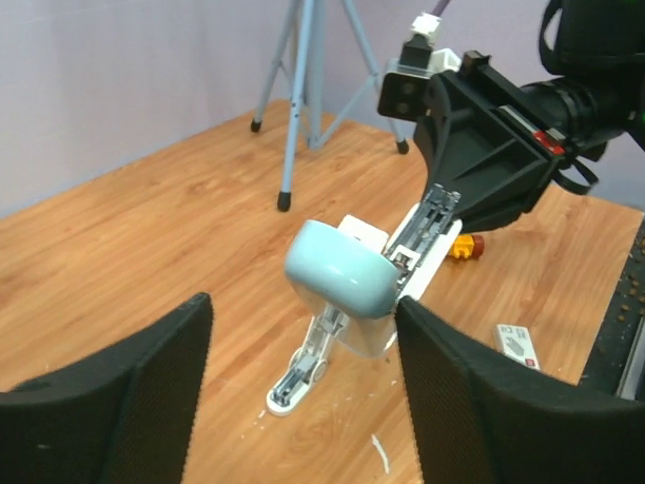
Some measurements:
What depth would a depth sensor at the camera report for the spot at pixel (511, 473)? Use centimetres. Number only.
6.7
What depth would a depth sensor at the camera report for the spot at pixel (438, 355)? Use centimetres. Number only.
10.2
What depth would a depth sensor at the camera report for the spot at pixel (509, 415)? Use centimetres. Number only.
6.8
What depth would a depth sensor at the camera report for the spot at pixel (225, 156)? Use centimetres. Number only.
78.3
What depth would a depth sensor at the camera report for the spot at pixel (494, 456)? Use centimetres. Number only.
7.3
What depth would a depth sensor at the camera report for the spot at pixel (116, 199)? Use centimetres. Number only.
66.4
